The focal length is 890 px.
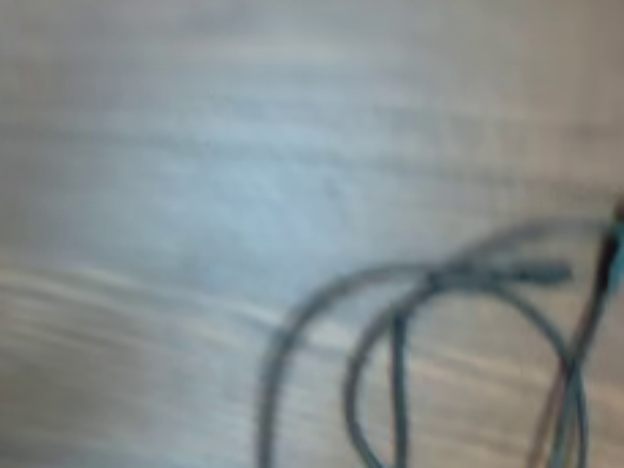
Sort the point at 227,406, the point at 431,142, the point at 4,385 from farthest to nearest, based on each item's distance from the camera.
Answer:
1. the point at 431,142
2. the point at 227,406
3. the point at 4,385

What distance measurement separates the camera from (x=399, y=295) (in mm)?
405

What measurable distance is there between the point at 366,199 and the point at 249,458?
0.411 feet

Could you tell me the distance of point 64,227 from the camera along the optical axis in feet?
1.206

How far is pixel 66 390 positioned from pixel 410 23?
222mm

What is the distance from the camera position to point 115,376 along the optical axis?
37.2cm

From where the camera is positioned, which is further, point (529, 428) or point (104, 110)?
point (529, 428)

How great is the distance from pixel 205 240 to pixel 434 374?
0.123 metres

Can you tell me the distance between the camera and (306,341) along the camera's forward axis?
0.393 meters

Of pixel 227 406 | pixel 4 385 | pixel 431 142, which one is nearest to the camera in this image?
pixel 4 385

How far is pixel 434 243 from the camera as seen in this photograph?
41.0 centimetres

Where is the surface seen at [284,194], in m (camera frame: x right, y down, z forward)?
(-0.012, -0.017, 0.392)

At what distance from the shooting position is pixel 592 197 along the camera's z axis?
0.432 metres

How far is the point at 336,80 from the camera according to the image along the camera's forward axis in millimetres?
399

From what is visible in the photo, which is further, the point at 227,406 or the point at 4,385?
the point at 227,406

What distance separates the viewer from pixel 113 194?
37.3 centimetres

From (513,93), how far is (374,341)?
13.6cm

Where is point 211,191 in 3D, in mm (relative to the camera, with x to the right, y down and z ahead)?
(-43, -18, 384)

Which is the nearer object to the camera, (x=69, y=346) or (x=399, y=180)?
(x=69, y=346)

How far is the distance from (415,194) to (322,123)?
0.054 m

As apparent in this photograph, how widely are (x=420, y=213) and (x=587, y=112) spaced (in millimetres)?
102

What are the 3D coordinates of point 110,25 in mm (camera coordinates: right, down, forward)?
(-84, -87, 374)

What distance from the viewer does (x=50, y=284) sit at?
0.366 m
